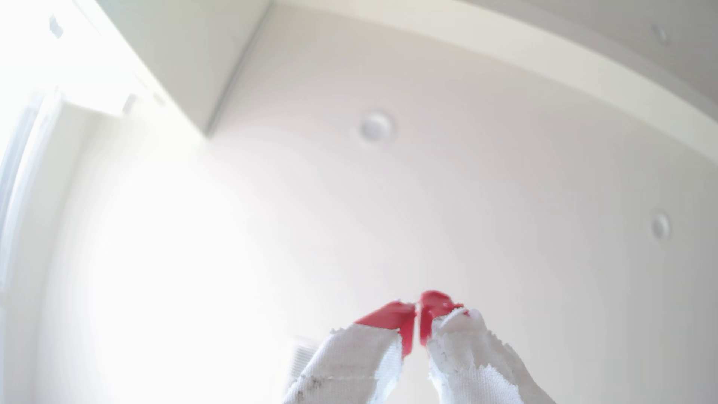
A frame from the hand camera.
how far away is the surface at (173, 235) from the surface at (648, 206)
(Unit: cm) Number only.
41.9
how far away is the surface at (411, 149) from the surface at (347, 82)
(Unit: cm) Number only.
7.9
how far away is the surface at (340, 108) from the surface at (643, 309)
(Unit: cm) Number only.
32.2
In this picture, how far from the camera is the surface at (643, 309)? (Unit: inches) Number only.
13.5
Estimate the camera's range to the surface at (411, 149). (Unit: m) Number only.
0.363
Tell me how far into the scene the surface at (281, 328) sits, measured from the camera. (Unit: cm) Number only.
33.1
